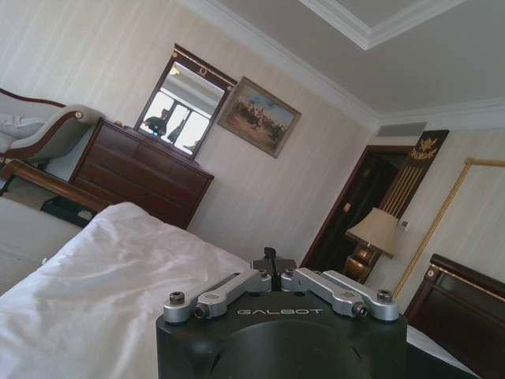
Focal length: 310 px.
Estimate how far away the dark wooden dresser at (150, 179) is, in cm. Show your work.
Actual size ≈ 113.2 cm
Edges: (85, 147), (198, 204)
Apparent size = √((198 − 85)² + (204 − 147)²) = 127 px
Depth = focal length × actual size / apparent size = 310 × 113.2 / 127 = 276.3 cm
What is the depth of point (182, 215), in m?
3.06
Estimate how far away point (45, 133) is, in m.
2.45
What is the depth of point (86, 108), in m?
2.55
